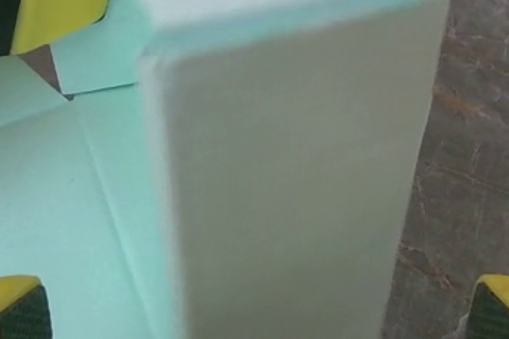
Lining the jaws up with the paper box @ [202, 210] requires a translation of 7 millimetres left and 24 millimetres up.
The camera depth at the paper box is 76 millimetres.
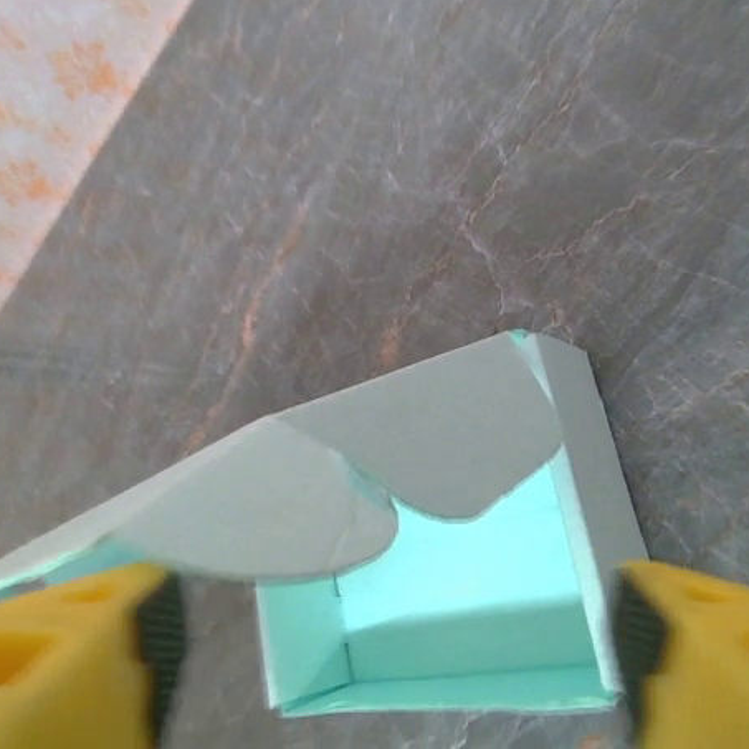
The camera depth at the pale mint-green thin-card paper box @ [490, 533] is 242 millimetres.
